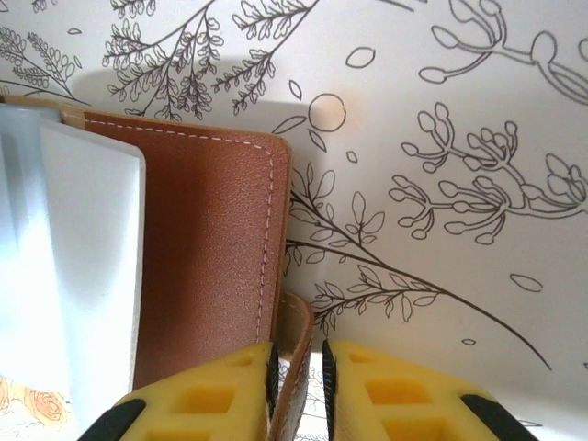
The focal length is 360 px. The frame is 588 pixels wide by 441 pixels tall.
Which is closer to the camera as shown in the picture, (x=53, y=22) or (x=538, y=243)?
(x=538, y=243)

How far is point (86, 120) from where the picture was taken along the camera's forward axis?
10.1 cm

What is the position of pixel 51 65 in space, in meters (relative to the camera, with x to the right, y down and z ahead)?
(-0.074, -0.046, 0.107)

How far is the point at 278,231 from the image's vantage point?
0.090 m

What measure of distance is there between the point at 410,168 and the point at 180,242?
0.065 m

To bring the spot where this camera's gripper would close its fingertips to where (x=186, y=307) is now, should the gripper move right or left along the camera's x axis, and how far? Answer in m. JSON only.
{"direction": "left", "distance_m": 0.034}

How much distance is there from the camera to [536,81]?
0.069 metres

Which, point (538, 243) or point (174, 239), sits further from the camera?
point (174, 239)

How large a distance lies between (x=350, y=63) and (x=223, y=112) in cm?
3.4

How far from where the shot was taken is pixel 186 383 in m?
0.069

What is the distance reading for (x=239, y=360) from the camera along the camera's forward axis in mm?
79

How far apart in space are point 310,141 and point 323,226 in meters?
0.022

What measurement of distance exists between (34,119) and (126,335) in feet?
0.218

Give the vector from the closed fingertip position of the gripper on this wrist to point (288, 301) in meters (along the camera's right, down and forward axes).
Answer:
(-0.004, -0.013, 0.006)

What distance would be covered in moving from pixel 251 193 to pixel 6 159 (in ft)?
0.247

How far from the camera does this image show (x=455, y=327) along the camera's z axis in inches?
3.42

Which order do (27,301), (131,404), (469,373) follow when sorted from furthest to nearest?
1. (27,301)
2. (469,373)
3. (131,404)

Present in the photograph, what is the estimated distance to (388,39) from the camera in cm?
7.6

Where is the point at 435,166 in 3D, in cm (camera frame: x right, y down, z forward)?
(3.1, -1.2, 7.9)

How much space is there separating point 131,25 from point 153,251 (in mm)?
62

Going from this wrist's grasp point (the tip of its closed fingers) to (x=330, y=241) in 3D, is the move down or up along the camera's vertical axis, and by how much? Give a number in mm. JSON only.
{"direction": "up", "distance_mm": 30}

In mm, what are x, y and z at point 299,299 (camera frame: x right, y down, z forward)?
(1, 21, 98)

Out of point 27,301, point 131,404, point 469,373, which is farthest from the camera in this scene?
point 27,301

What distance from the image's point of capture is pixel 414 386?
0.226 feet

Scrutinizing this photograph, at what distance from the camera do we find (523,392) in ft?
0.281

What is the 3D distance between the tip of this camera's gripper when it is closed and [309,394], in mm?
21

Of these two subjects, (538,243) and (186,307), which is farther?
(186,307)
